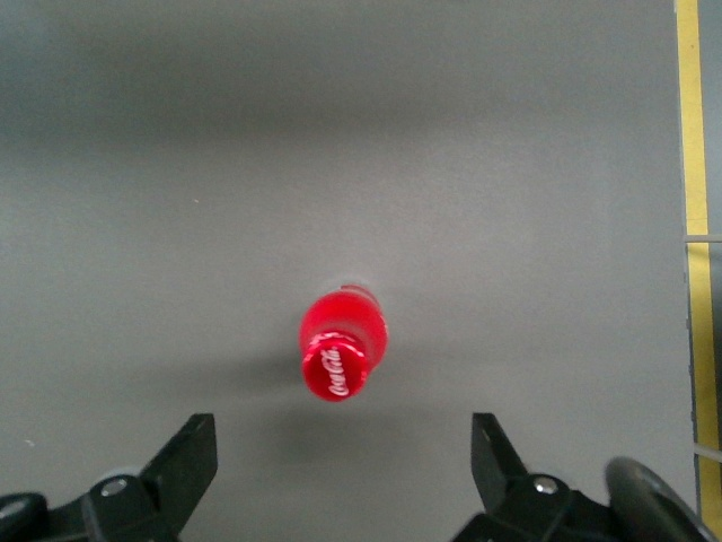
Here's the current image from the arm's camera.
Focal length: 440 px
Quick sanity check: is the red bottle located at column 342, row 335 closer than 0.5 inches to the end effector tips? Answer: No.
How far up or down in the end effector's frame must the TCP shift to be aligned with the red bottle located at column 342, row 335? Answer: Up 1.1 inches.
